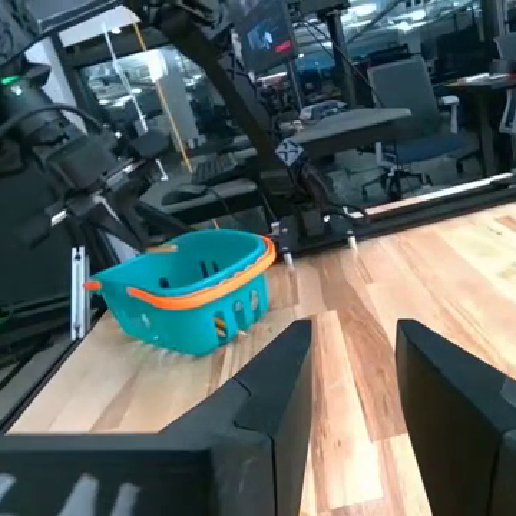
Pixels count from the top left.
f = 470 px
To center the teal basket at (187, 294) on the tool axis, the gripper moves 0.138 m to the left and 0.140 m down.
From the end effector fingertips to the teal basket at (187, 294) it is 0.379 m.
